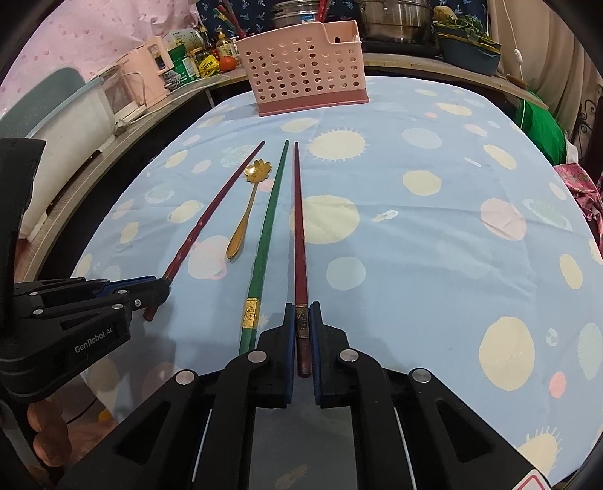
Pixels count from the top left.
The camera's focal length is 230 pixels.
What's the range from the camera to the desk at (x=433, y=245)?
It's about 14.0 centimetres away.

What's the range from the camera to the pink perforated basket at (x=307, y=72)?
It's about 27.1 centimetres away.

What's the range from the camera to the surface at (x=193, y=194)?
It's about 23.7 centimetres away.

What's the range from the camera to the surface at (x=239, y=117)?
It's about 36.8 centimetres away.

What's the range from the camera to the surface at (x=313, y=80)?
It's about 28.2 centimetres away.

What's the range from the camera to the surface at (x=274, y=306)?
It's about 14.0 centimetres away.

